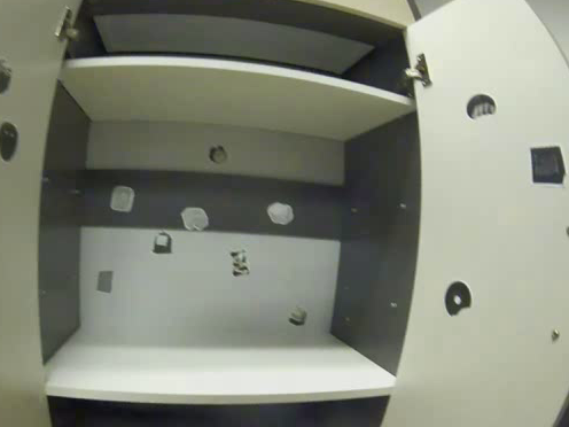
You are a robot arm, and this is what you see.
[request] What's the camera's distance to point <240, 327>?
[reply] 0.649 meters.
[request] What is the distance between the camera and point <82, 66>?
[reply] Approximately 0.382 meters.
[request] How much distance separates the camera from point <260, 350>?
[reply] The camera is 0.525 meters from point <260, 350>.
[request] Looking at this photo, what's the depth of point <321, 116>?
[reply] That's 0.590 meters.
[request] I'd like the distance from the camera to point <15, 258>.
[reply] 0.265 meters or so.
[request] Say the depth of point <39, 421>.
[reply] 0.260 meters, roughly.
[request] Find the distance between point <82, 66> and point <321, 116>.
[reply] approx 0.367 meters
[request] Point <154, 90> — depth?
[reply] Estimated at 0.491 meters.
